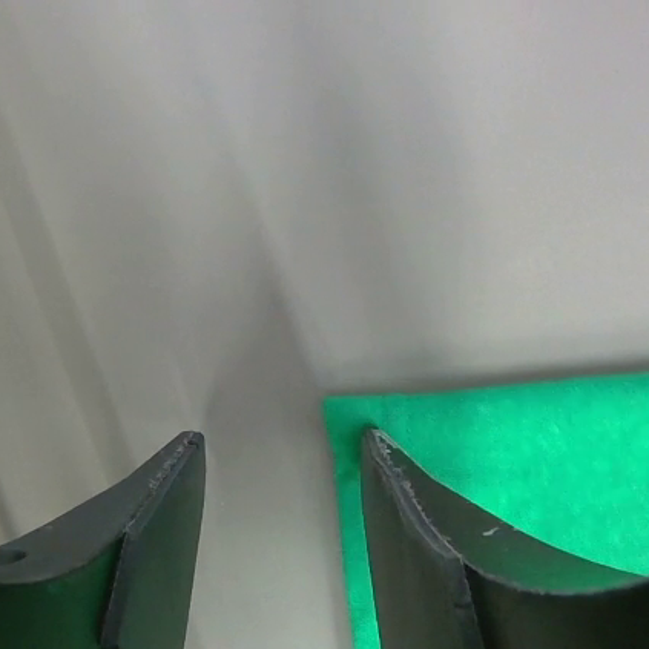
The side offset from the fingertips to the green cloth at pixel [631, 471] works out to 3.3 in to the right.
